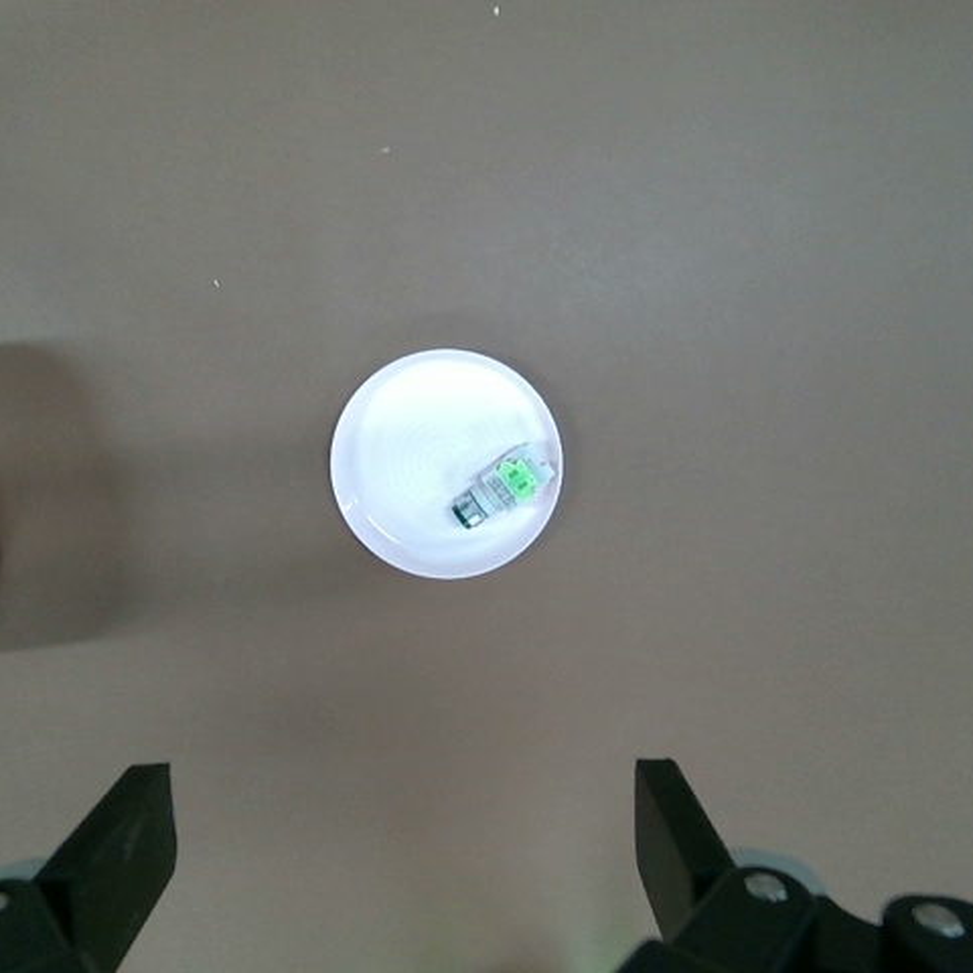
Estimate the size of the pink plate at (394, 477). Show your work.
Physical size ≈ 18.6 cm
Edges: (331, 464), (564, 464)
Apparent size = 564 - 331 = 233 px
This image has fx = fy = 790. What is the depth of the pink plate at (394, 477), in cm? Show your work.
Distance from the camera = focal length × physical size / apparent size = 790 × 18.6 / 233 = 63.1 cm
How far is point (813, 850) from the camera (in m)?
0.695
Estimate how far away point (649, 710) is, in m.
0.674
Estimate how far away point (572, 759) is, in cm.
68.4
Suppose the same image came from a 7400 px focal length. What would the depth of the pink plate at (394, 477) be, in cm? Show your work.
Distance from the camera = focal length × physical size / apparent size = 7400 × 18.6 / 233 = 590.7 cm
